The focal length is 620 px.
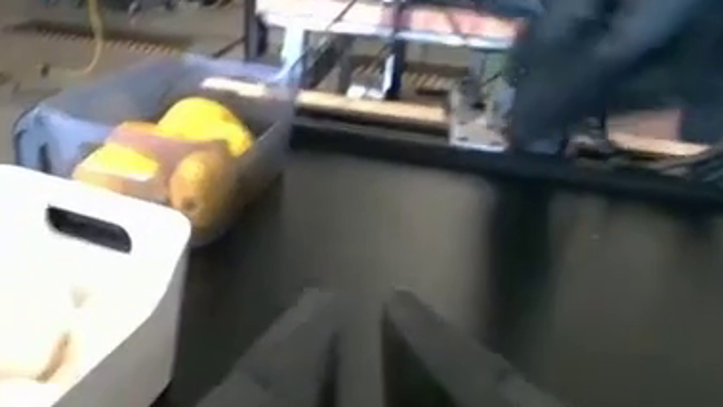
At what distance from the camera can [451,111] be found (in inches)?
28.16

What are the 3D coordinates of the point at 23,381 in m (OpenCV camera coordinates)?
(-0.131, 0.069, 0.227)

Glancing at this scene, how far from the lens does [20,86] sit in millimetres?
3278

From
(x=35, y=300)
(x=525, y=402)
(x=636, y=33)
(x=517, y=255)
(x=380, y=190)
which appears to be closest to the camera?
(x=525, y=402)

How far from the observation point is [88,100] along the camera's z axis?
0.466 meters

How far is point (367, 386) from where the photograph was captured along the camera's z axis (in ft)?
1.036

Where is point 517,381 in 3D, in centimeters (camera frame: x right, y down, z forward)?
(1.8, 2.0, 7.2)

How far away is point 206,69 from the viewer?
1.868 feet

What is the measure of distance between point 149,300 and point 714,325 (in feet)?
1.134

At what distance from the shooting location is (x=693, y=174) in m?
0.588

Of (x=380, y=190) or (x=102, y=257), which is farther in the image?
(x=380, y=190)

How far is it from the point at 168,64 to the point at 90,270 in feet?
1.002

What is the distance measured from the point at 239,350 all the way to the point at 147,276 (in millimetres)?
78

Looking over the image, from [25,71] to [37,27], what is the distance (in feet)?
3.409

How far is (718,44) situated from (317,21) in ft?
4.949

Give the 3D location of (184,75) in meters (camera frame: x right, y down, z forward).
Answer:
(-0.167, -0.120, 0.568)

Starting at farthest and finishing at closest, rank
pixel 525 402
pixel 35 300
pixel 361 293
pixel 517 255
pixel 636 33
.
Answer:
1. pixel 517 255
2. pixel 361 293
3. pixel 35 300
4. pixel 636 33
5. pixel 525 402

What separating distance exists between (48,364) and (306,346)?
0.800 ft

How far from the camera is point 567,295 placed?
0.417m

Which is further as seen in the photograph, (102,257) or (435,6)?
(435,6)

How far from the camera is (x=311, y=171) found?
0.554 meters

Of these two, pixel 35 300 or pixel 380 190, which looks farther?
pixel 380 190

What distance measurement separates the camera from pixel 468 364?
75 mm
